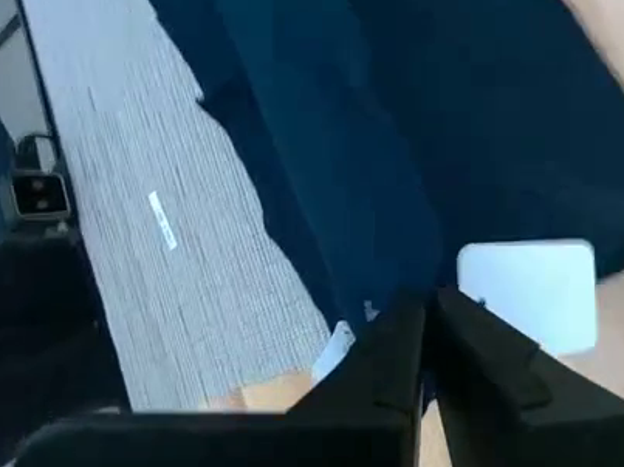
What distance separates point <305, 249> from the camera? (Unit: centimetres)
=> roughly 33.7 centimeters
I want to know how far point <147, 64> is from the camera. (Unit: centimetres)
=> roughly 42.2 centimeters
What's the camera depth reading for point <30, 229>? (Unit: centimetres)
=> roughly 47.2 centimeters
I'm wondering how far point <539, 85> is from point <305, 249>. (Unit: centimetres)
=> roughly 17.5 centimeters
Could you estimate how far point <592, 45> is from the camera? (Unit: centimetres)
=> roughly 22.4 centimeters
I'm trying to figure out if point <539, 85> or point <183, 92> is closer to the camera. Which?
=> point <539, 85>
